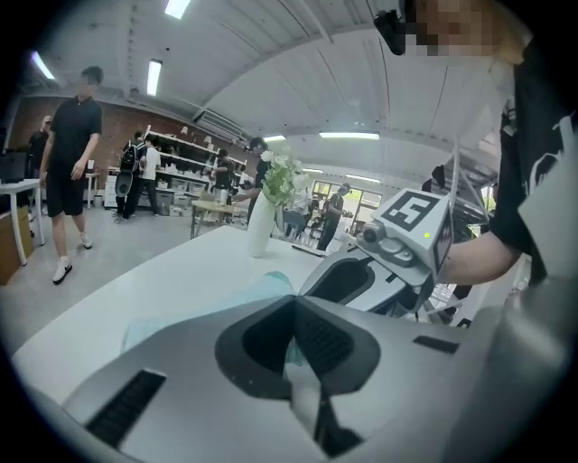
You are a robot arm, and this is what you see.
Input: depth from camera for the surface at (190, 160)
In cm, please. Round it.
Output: 285 cm.
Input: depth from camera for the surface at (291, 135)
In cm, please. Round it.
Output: 315 cm.
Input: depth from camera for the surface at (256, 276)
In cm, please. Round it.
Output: 33 cm.
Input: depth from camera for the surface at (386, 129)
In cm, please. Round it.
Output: 198 cm.
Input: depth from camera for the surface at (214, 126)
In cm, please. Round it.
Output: 299 cm.
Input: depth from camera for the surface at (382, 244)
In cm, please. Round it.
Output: 14 cm.
